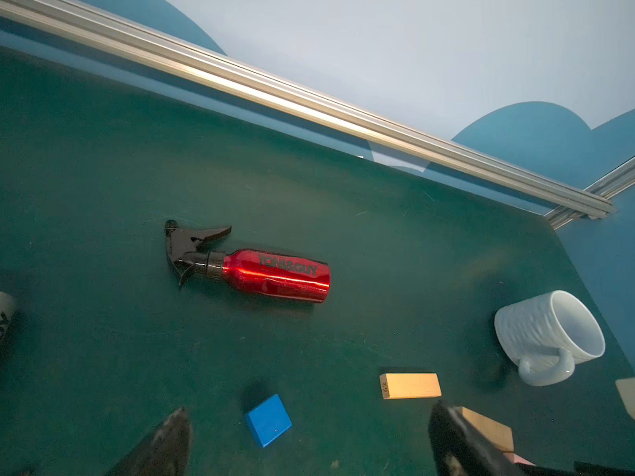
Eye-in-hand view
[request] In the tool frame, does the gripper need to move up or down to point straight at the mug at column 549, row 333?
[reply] In gripper coordinates, the vertical direction toward the mug at column 549, row 333 is down.
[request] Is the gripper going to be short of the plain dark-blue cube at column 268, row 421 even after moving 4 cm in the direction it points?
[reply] yep
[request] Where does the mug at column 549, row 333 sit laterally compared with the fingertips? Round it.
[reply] Roughly 32 cm to the right for the mug at column 549, row 333.
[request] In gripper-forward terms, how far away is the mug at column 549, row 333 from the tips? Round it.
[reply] 21 cm forward.
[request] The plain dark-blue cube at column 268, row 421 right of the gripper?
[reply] nope
